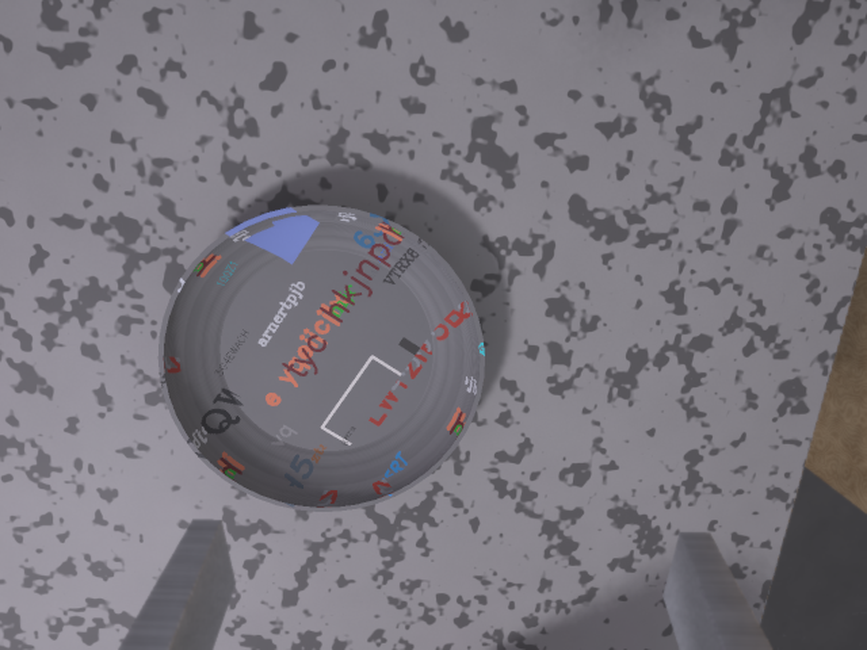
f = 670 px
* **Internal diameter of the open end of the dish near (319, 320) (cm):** 10.3 cm
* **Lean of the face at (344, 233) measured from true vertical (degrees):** 54 deg
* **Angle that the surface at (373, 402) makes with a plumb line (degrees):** 90 deg
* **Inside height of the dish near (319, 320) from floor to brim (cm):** 1.4 cm
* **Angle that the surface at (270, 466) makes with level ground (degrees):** 39 deg
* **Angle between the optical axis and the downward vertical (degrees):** 16 deg
